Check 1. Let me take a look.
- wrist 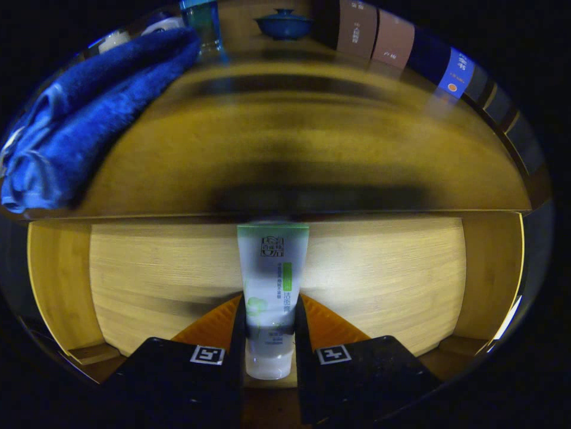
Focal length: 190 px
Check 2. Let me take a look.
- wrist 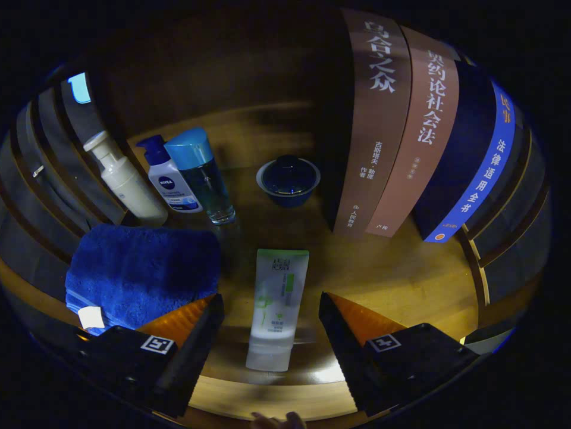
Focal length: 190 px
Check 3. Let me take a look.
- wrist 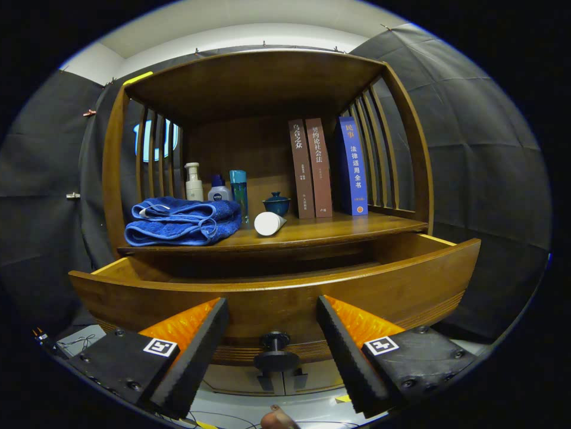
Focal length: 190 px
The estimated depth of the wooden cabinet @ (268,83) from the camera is 35.1 cm.
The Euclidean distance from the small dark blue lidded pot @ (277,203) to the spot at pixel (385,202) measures 25.7 cm.
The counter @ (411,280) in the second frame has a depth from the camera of 17.2 cm.
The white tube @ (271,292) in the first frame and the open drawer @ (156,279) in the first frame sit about 10.7 cm from each other.
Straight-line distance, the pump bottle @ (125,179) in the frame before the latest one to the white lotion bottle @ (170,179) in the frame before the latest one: 6.1 cm.
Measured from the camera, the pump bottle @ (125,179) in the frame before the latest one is 17.2 cm away.
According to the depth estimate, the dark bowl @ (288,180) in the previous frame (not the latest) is 21.3 cm from the camera.
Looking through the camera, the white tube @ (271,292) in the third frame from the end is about 11.0 cm away.
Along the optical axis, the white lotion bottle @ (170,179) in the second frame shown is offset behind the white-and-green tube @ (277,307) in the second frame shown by 3.4 cm.
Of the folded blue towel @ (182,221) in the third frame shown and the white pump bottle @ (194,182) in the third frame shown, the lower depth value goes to the folded blue towel.
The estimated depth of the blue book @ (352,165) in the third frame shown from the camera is 41.0 cm.
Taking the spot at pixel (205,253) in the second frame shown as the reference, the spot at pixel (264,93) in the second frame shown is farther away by 4.4 cm.
